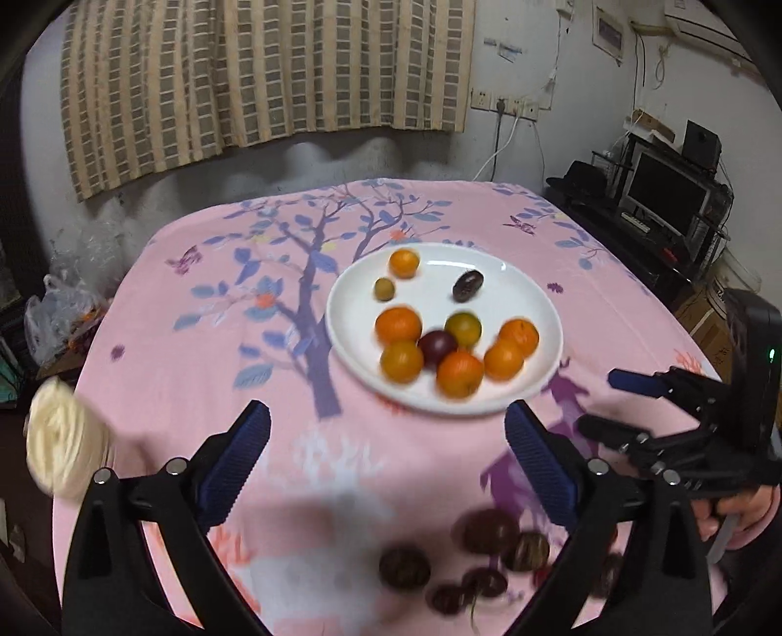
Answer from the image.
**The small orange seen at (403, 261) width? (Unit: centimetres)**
Looks like 3.7 centimetres.

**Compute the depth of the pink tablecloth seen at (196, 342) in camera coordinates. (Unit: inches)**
About 11.5 inches from the camera.

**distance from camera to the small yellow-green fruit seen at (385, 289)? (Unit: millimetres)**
341 millimetres.

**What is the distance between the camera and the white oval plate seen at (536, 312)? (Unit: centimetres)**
Looks like 32.6 centimetres.

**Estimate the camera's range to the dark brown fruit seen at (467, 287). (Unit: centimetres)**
33.7 centimetres or so.

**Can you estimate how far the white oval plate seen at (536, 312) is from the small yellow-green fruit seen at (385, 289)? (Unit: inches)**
It's about 7.2 inches.

